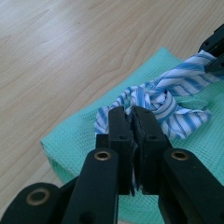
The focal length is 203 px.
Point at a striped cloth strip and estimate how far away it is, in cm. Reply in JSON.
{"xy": [170, 95], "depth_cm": 12.9}
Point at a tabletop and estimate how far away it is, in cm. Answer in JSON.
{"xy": [3, 70], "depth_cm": 24.3}
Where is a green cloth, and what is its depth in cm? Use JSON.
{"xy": [212, 140], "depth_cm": 17.9}
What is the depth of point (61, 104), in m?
0.211
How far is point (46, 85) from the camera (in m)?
0.226
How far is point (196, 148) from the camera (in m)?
0.177
